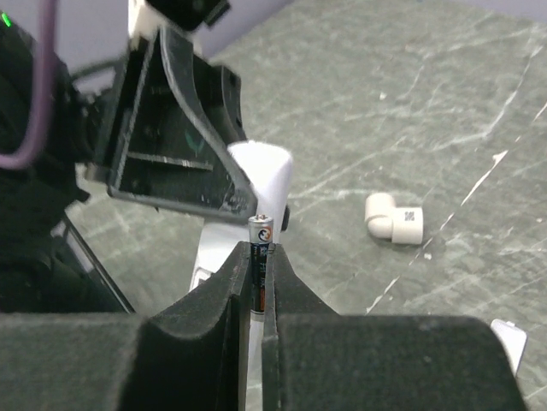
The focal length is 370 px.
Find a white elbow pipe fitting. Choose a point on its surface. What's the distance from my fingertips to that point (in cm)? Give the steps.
Where the fingertips would meet: at (259, 250), depth: about 14.9 cm
White elbow pipe fitting: at (394, 223), depth: about 37.2 cm
Ahead = object depth - fingertip depth = 37.2 - 14.9 = 22.3 cm
Right of the fingertips: about 12.6 cm
Down from the fingertips: about 0.1 cm
Distance = sqrt(ahead^2 + right^2 + down^2) = sqrt(22.3^2 + 12.6^2 + 0.1^2) = 25.6 cm
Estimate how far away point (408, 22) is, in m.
0.63
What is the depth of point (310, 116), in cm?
53.8
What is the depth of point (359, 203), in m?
0.43
